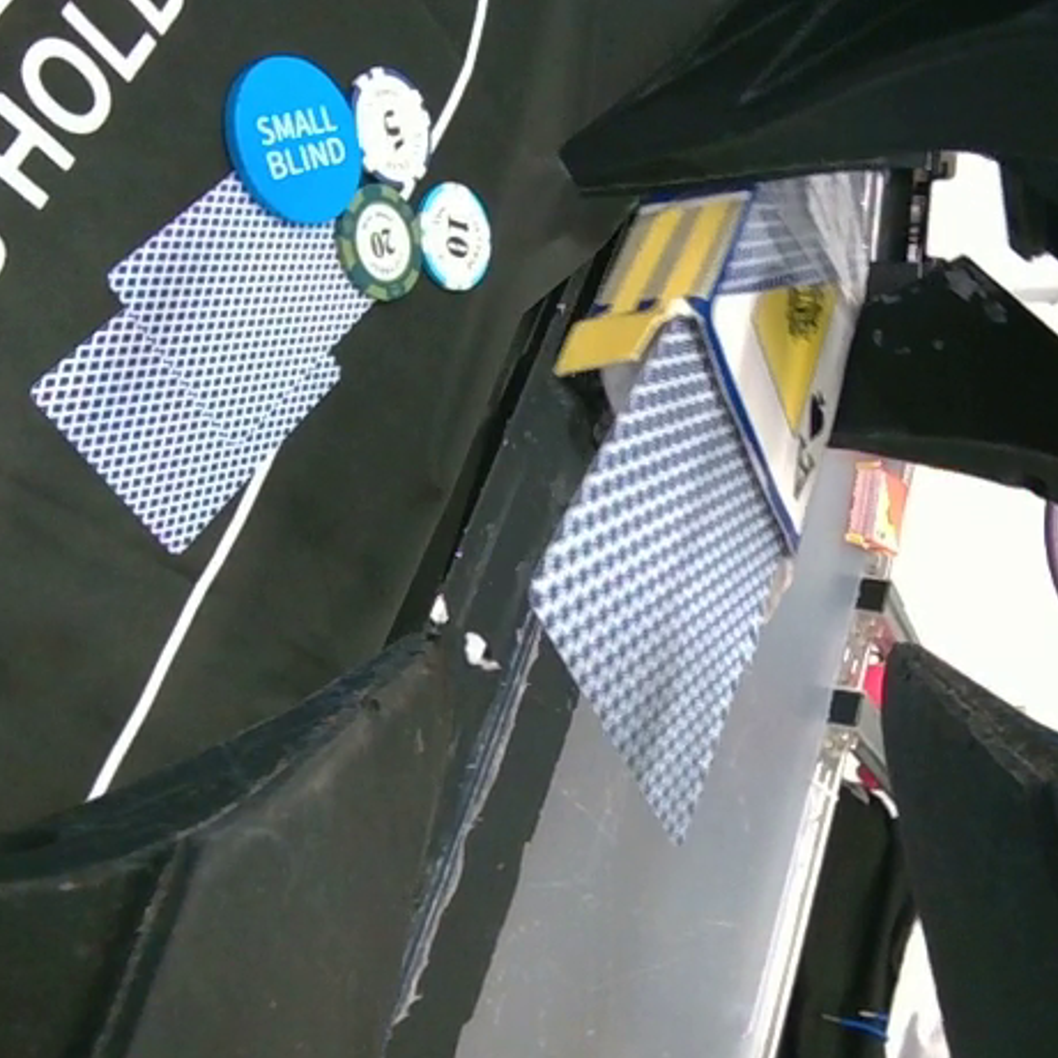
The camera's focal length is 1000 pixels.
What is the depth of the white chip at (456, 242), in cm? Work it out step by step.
Real span ≈ 4.0 cm
Endpoints: (450, 182), (461, 289)
Span in the image = √((461 - 450)² + (289 - 182)²) = 108 px
Depth = focal length · real span / span in the image = 1000 · 4.0 / 108 = 37.0 cm
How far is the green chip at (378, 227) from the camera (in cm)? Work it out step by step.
Real span ≈ 4.0 cm
Endpoints: (378, 182), (378, 300)
Span in the image = 300 - 182 = 118 px
Depth = focal length · real span / span in the image = 1000 · 4.0 / 118 = 33.9 cm
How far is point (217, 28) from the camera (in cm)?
28.8
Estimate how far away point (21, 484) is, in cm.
25.2
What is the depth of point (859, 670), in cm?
89.6
